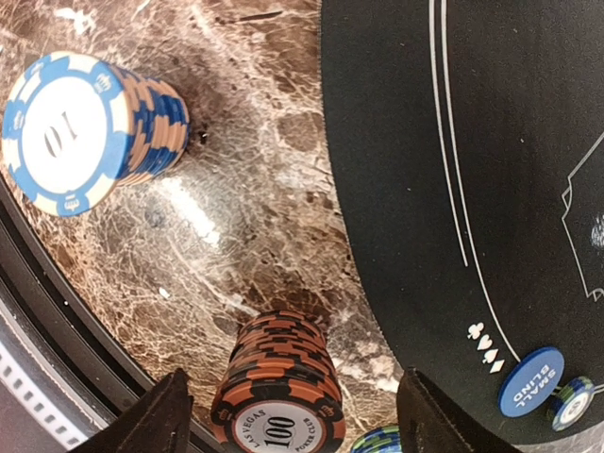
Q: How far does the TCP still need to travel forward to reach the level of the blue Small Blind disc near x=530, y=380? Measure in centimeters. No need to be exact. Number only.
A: 2
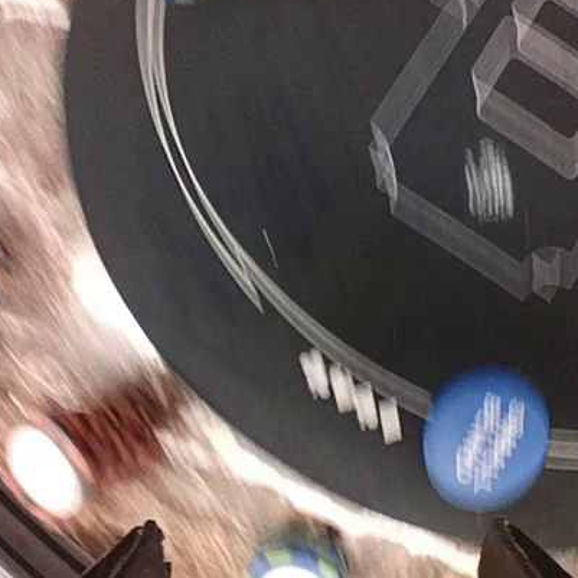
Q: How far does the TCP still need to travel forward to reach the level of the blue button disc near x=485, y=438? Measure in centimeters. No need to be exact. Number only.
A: 7
